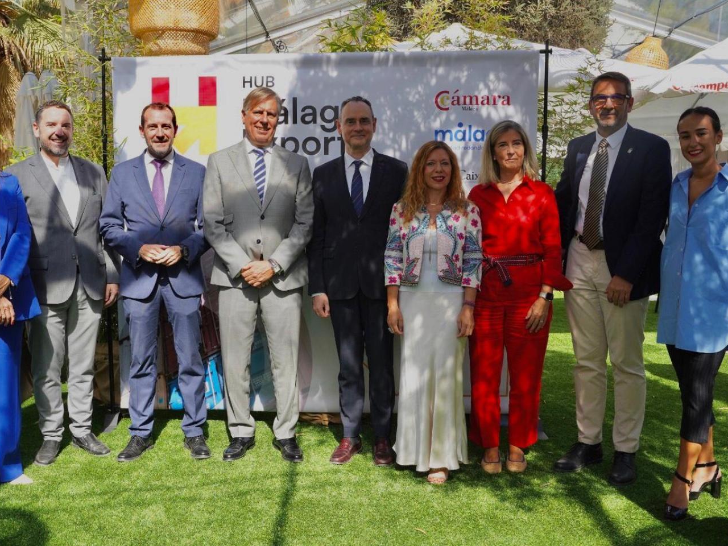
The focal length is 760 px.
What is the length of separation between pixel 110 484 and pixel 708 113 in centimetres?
341

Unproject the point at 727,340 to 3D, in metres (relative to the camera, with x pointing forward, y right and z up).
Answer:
(3.31, 1.55, -0.29)

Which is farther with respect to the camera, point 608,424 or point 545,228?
point 608,424

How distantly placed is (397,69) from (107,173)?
2052 mm

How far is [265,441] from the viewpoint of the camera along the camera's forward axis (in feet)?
15.3

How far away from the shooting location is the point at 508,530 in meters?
3.40

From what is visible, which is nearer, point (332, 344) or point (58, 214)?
point (58, 214)

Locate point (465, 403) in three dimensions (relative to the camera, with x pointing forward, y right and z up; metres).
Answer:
(5.04, 0.67, -0.86)

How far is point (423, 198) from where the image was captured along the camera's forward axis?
155 inches

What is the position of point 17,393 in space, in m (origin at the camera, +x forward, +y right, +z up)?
(3.86, -1.79, -0.62)

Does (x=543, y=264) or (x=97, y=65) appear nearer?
(x=543, y=264)

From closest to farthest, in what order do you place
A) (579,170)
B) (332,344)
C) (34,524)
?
(34,524) < (579,170) < (332,344)

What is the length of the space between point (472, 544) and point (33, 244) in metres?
2.74

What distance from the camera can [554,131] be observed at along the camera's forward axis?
6.11 metres

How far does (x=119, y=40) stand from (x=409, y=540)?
4.17 m

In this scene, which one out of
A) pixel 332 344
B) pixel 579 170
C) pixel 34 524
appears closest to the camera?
pixel 34 524

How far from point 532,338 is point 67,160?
277 cm

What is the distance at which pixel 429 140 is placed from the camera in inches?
192

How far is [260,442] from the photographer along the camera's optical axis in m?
4.63

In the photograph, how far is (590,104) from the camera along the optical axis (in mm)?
4029

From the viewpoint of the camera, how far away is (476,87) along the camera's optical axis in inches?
190

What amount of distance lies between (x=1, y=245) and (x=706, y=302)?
3.30 m

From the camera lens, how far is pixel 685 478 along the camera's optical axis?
347cm
